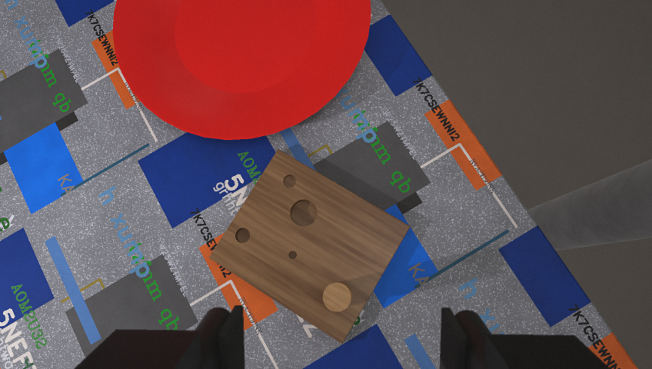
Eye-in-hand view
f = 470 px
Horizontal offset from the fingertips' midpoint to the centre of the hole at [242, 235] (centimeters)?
10.6 centimetres
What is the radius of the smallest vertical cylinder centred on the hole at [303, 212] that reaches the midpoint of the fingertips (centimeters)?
8.2 centimetres
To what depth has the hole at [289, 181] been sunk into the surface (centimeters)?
0.5 centimetres
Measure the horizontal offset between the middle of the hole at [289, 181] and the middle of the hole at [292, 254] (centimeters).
6.2 centimetres
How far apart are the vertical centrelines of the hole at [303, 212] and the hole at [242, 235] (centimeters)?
5.4 centimetres
